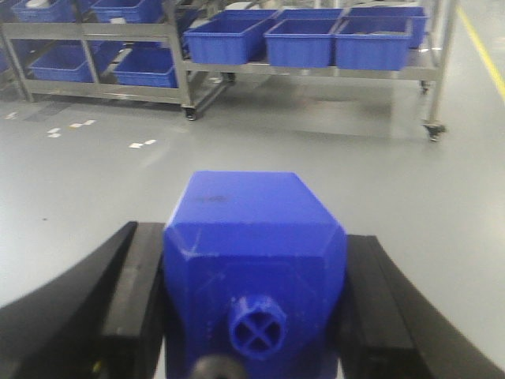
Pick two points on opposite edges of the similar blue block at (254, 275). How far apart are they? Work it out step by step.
Actual size ≈ 4.2 cm
Edge pixels: (165, 274), (343, 276)
Size in pixels = √((343 − 165)² + (276 − 274)²) = 178 px
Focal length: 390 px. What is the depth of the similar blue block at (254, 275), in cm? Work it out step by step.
Depth = focal length × actual size / size in pixels = 390 × 4.2 / 178 = 9.2 cm
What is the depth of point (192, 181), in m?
0.130
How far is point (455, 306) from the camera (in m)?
1.221
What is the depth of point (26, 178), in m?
2.071
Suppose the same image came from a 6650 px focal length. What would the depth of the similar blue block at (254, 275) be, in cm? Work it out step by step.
Depth = focal length × actual size / size in pixels = 6650 × 4.2 / 178 = 156.9 cm
